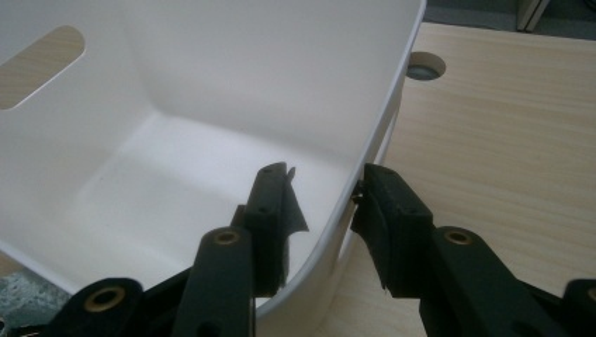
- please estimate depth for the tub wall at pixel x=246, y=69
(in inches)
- Around 10.1 inches.
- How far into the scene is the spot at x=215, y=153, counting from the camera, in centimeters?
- It's about 28.1 centimeters away.
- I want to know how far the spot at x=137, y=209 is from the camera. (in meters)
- About 0.256 meters from the camera.
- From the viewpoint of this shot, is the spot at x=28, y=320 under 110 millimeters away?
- no
